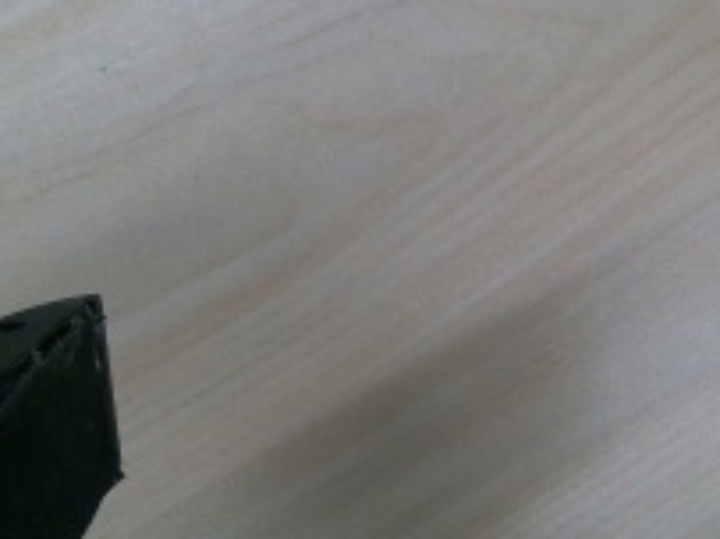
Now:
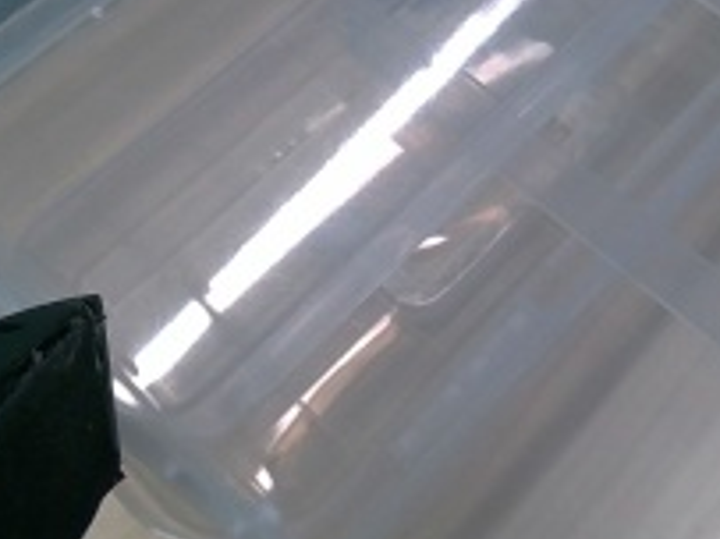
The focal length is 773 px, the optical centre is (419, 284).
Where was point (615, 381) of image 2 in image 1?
out of view
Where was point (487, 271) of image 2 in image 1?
out of view
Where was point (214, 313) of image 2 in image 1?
out of view
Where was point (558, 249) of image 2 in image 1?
out of view
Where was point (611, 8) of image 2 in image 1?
out of view
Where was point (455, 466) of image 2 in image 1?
out of view
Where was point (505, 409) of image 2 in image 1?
out of view
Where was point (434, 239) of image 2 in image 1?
out of view
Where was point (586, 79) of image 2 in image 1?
out of view
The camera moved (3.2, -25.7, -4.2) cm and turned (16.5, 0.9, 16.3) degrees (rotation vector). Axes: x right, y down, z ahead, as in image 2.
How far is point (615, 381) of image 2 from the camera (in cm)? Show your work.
In image 1: out of view, so can't triangulate
Depth ≈ 29.0 cm
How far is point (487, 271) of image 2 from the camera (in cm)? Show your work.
In image 1: out of view, so can't triangulate
Depth ≈ 30.5 cm
